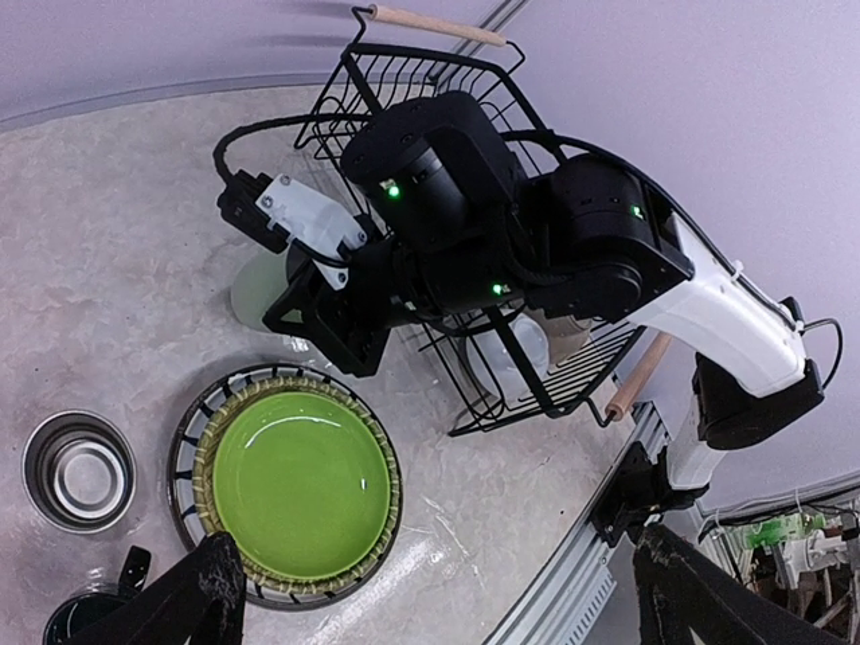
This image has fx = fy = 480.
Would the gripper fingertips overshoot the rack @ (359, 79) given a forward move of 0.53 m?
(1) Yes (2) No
1
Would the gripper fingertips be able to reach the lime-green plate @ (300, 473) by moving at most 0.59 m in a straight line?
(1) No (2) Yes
2
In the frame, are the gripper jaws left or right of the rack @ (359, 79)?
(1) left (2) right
2
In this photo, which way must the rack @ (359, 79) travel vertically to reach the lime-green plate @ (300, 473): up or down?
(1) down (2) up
1
